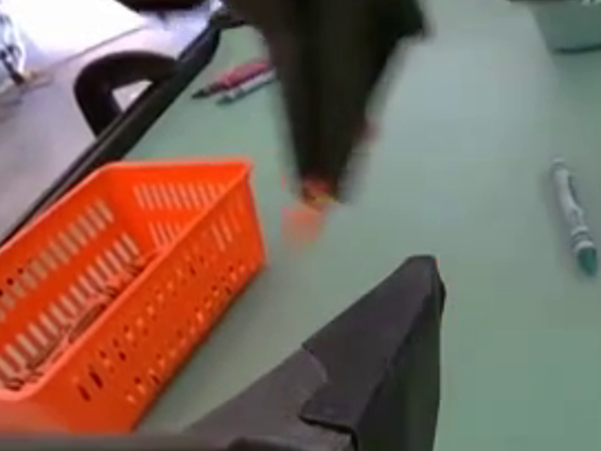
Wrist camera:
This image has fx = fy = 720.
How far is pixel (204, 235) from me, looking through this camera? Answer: I'd say 35.2 centimetres.
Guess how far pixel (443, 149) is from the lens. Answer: 42.8 centimetres from the camera.
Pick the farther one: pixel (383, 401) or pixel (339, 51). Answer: Pixel (339, 51) is more distant.
